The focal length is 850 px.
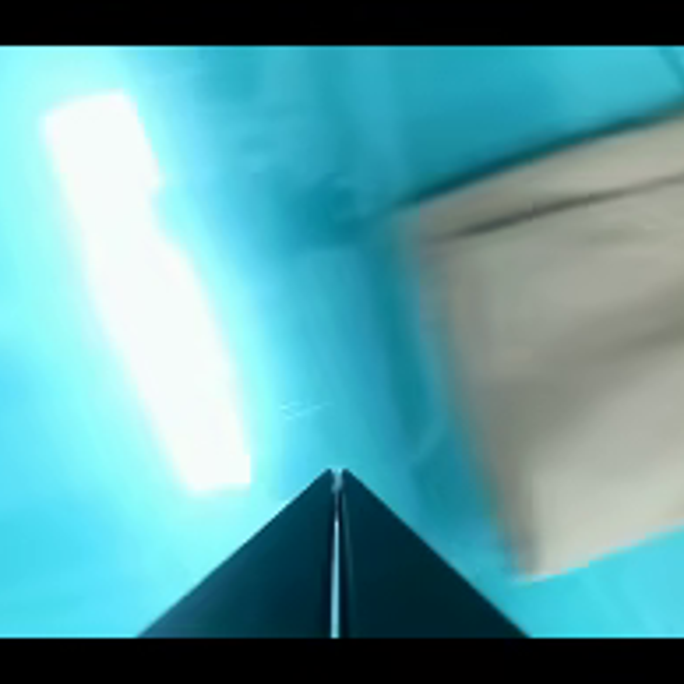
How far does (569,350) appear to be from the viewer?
32.9cm

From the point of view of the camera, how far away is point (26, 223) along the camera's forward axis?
11.73 inches

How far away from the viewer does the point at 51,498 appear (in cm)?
33.4

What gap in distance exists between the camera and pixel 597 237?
31.6 centimetres

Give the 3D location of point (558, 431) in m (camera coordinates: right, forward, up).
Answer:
(0.087, 0.341, -0.036)

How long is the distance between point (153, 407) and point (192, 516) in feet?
0.166

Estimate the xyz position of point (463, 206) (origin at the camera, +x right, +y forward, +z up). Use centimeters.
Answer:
(4.4, 30.9, 4.9)

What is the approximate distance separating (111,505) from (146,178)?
0.132 m

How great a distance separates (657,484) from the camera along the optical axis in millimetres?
353

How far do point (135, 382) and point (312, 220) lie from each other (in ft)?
0.299

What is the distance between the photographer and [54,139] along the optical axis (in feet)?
0.950

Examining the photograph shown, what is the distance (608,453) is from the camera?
0.346 m

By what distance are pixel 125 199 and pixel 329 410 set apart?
11.0cm

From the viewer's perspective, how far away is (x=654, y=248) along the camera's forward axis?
31.8 cm

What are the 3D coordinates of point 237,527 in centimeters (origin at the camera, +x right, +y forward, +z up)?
(-4.3, 34.7, -7.6)

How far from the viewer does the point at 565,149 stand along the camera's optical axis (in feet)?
0.998

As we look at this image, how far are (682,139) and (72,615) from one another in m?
0.305

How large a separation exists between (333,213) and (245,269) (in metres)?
0.038
